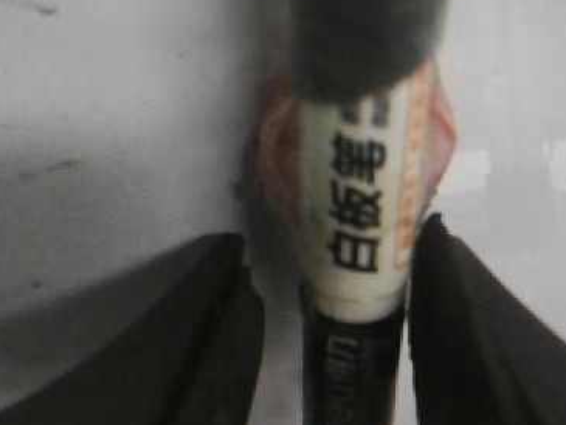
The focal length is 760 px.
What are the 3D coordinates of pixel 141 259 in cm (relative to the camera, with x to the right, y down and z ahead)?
(-2.3, 0.8, 13.0)

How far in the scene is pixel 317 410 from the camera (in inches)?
4.65

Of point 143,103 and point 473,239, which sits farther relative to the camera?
point 473,239

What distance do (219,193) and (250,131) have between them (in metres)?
0.013

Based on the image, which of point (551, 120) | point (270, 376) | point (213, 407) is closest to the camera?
point (213, 407)

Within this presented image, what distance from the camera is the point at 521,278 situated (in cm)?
14.4

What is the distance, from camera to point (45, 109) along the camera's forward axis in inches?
4.36

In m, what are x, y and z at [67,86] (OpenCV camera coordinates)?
(-0.030, -0.018, 0.109)

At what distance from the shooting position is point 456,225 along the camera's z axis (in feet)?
0.440

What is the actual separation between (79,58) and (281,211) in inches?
1.39

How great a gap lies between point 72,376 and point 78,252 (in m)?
0.044

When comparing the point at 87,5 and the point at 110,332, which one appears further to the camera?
the point at 110,332

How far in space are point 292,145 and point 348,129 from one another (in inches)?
0.51

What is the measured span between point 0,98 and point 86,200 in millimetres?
21

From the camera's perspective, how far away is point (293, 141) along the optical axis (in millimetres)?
104

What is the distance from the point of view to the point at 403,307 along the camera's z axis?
0.359ft

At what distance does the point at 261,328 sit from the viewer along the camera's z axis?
11.6 centimetres

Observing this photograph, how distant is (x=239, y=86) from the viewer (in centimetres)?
11.1

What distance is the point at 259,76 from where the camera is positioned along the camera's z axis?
0.362ft

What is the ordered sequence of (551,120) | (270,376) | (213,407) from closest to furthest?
(213,407)
(551,120)
(270,376)

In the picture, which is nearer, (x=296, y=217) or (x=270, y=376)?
(x=296, y=217)

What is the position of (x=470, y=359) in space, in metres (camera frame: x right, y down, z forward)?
(0.022, 0.017, 0.092)
